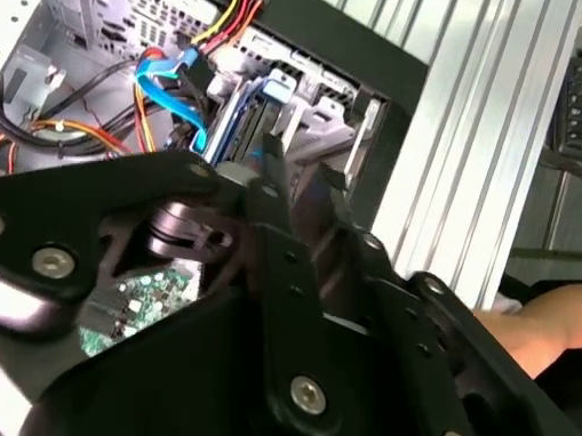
Input: Checking: how far is the surface at <85, 140> from my camera right now?
a) 2.8 inches
b) 12.8 inches
c) 27.1 inches
d) 6.0 inches
Output: b
Input: Less than 30 inches from the camera: is that where the surface at <557, 91> is?
a) No
b) Yes
Output: b
Input: Estimate the distance from the camera to the surface at <87, 111>.
a) 14.6 inches
b) 30.9 inches
c) 137.8 inches
d) 65.3 inches
Output: a
Input: Work out which of the surface at <18, 271> and the surface at <207, 34> is closer to the camera.
a) the surface at <18, 271>
b) the surface at <207, 34>
Output: a
Input: Where along the depth axis is the surface at <333, 419>, counting from the camera?
a) 1.2 inches
b) 0.8 inches
c) 1.8 inches
d) 2.5 inches
Output: d
Input: Could you estimate how far the surface at <14, 176> is from the camera?
a) 3.0 inches
b) 2.0 inches
Output: a
Input: Quick check: how far is the surface at <207, 34> from the surface at <557, 91>?
a) 9.8 inches
b) 19.8 inches
c) 2.4 inches
d) 4.9 inches
Output: b
Input: how far is it the surface at <18, 271> to the surface at <333, 419>
a) 1.9 inches
b) 1.3 inches
c) 0.8 inches
d) 3.0 inches
Output: a
